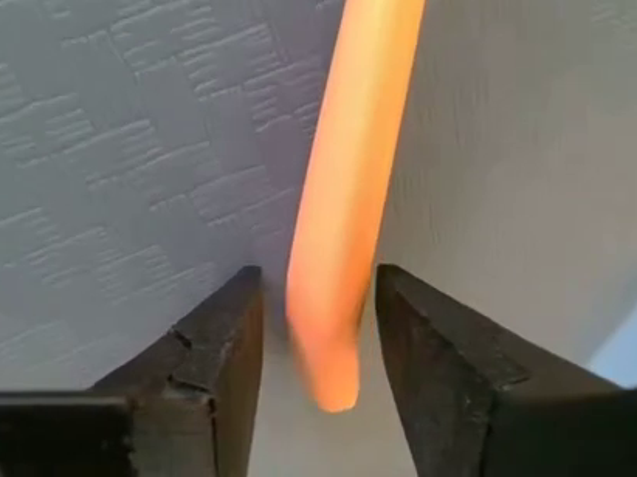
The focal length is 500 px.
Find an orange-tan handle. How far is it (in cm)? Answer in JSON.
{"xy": [346, 189], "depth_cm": 9.2}
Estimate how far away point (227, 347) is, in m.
0.07
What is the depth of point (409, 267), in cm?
13.0
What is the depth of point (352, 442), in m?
0.16
